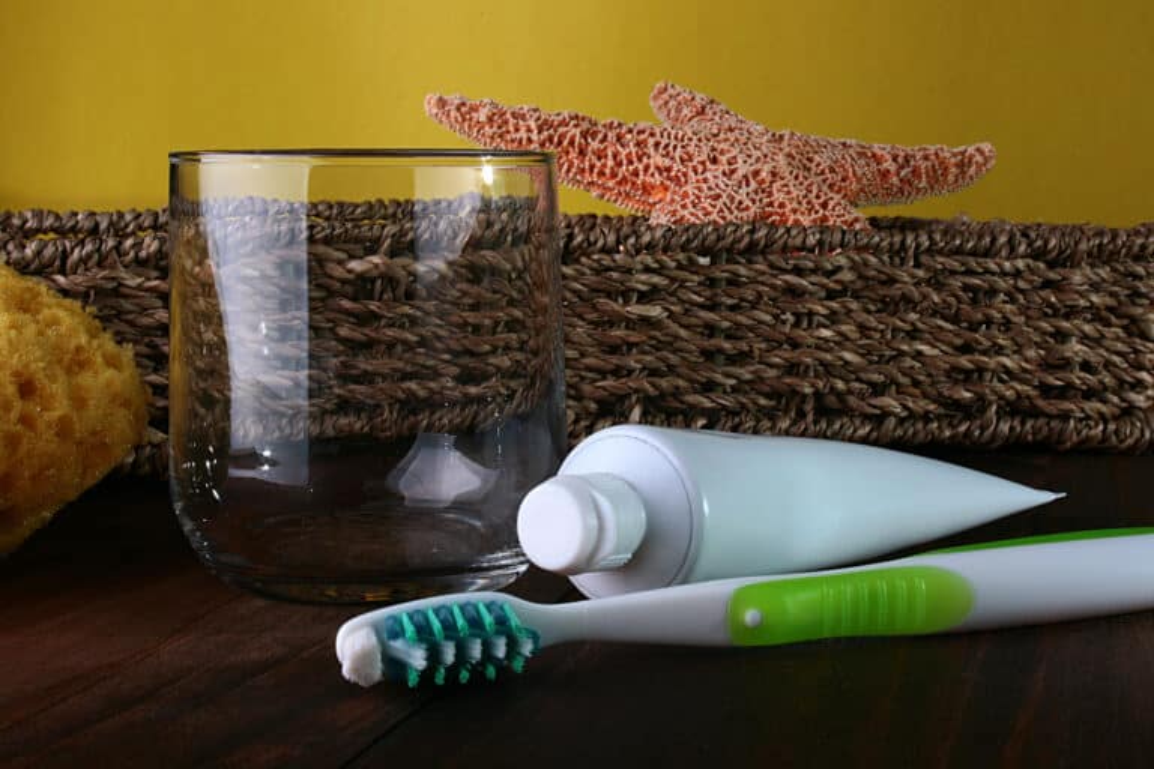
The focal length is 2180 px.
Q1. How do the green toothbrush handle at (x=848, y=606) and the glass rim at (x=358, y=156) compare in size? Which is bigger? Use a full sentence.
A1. Of the two objects, the green toothbrush handle at (x=848, y=606) and the glass rim at (x=358, y=156), the larger is the glass rim.

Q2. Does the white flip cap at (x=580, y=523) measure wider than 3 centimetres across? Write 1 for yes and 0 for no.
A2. 0

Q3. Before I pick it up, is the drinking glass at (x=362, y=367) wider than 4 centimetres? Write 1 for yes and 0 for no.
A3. 1

